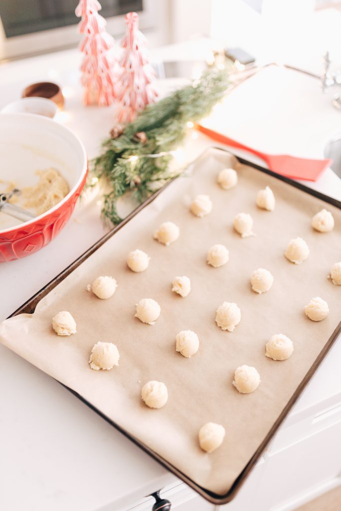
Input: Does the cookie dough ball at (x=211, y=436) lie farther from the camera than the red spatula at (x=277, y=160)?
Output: No
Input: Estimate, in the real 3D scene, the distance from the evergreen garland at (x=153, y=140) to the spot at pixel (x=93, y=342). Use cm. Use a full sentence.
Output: distance from the evergreen garland at (x=153, y=140) to the spot at pixel (x=93, y=342) is roughly 46.0 centimetres
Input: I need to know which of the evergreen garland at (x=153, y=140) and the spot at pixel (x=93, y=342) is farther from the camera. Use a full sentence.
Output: Of the evergreen garland at (x=153, y=140) and the spot at pixel (x=93, y=342), the one sitting further away is the evergreen garland at (x=153, y=140).
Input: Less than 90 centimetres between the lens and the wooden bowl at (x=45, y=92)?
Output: No
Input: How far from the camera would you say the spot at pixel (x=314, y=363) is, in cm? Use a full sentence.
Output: The range from the camera to the spot at pixel (x=314, y=363) is 107.3 centimetres.
